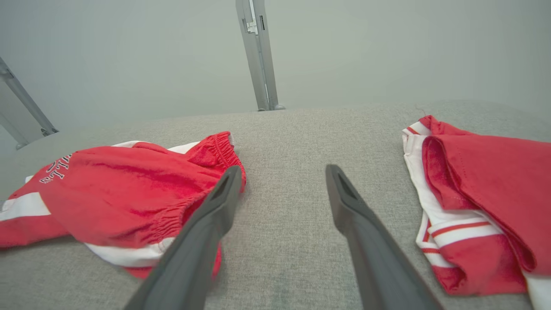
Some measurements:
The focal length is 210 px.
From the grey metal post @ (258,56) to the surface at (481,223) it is 24.6 inches.
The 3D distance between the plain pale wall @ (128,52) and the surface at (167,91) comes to 6.3 inches.
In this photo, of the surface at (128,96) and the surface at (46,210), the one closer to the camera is the surface at (46,210).
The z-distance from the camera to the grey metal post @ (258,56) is 25.0 inches.
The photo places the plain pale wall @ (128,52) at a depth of 26.2 inches.
